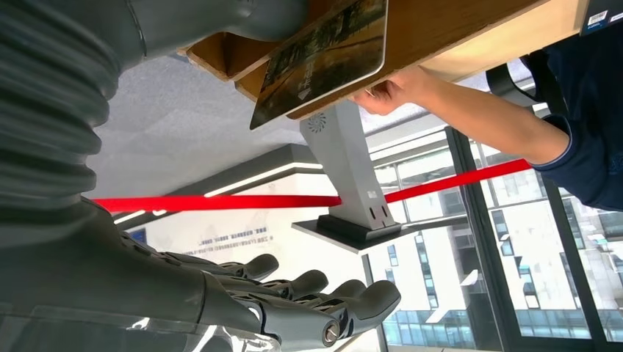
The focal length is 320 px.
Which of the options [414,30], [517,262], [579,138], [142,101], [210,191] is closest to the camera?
[414,30]

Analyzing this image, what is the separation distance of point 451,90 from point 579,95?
0.392 m

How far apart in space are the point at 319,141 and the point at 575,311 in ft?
8.499

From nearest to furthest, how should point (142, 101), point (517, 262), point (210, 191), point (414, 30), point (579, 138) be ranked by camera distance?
point (414, 30) → point (579, 138) → point (142, 101) → point (517, 262) → point (210, 191)

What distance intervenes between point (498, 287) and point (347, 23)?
2.972m

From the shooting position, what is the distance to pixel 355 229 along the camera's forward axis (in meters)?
1.111

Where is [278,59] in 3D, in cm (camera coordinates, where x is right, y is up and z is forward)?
(-1.3, 4.8, 12.5)

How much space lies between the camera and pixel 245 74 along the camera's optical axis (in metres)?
0.139

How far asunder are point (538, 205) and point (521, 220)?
17.2 cm

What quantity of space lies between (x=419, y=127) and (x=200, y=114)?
1861mm

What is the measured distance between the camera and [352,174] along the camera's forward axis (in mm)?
1160

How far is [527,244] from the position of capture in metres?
2.637

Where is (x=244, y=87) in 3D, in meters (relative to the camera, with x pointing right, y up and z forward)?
(-0.031, 0.043, 0.148)

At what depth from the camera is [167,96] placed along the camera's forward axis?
1.919 meters

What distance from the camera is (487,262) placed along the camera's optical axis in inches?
100.49

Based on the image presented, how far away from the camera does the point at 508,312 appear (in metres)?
2.474

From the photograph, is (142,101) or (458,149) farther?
(458,149)

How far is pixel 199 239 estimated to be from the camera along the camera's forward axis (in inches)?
154.55

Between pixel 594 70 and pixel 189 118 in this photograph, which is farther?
pixel 189 118

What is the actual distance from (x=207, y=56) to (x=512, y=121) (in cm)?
50.2

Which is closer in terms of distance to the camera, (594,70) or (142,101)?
(594,70)

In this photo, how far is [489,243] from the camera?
256.2 centimetres

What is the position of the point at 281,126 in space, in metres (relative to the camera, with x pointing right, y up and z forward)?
(-0.242, 0.434, 2.572)
